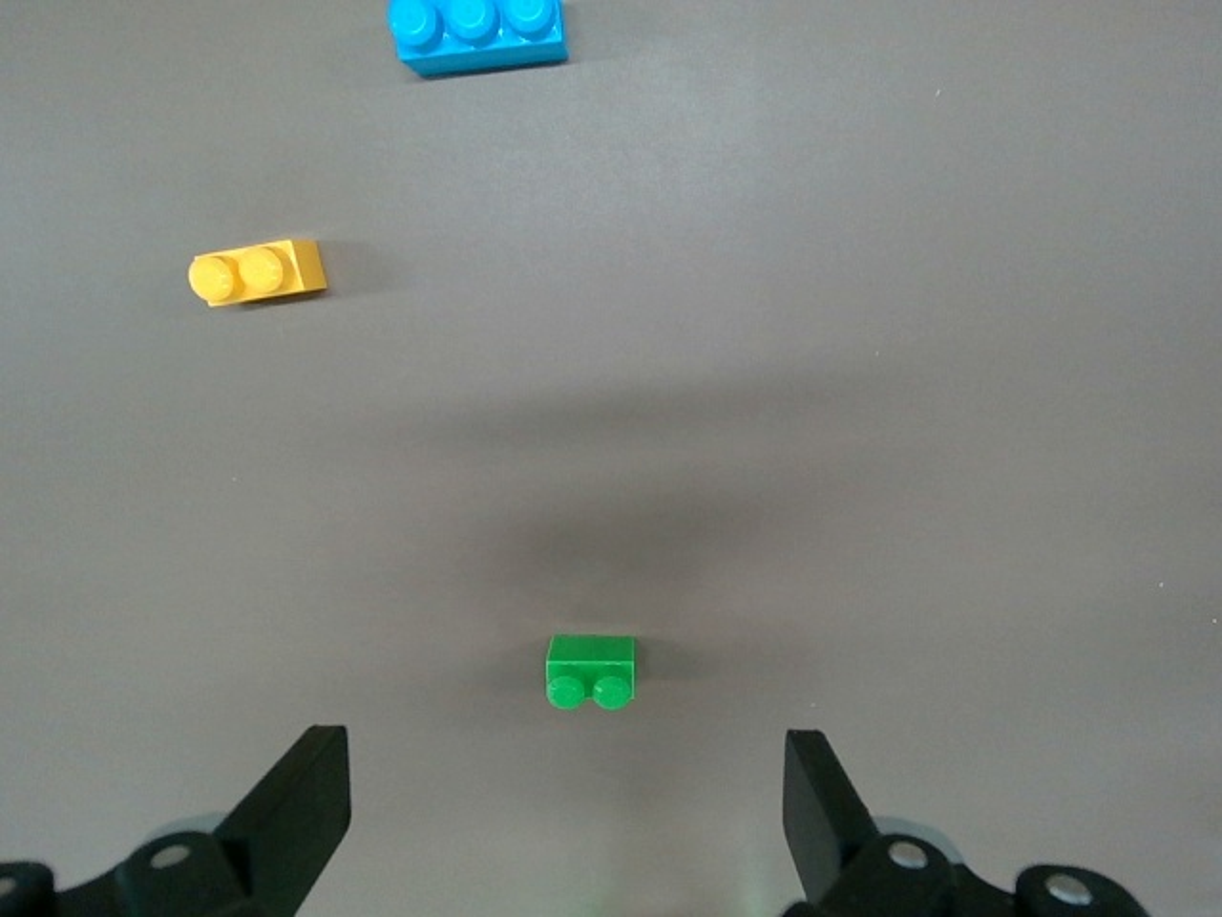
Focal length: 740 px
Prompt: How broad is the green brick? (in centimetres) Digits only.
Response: 6.2

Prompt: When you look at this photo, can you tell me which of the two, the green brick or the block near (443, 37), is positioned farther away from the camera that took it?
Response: green brick

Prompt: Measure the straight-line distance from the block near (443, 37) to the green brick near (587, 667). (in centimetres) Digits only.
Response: 40.1

